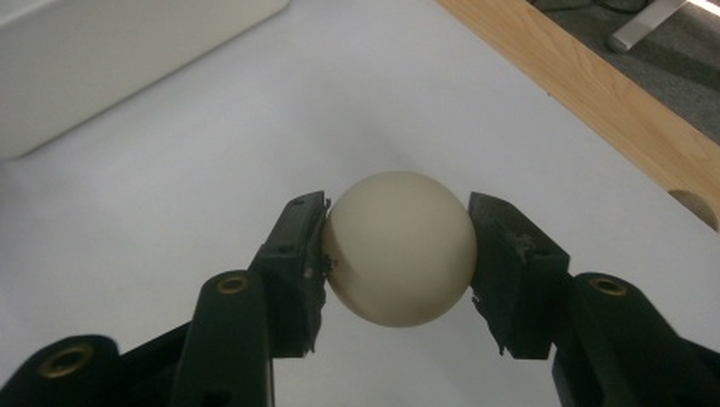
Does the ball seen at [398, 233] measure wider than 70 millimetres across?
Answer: No.
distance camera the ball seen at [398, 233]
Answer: ~88 millimetres.
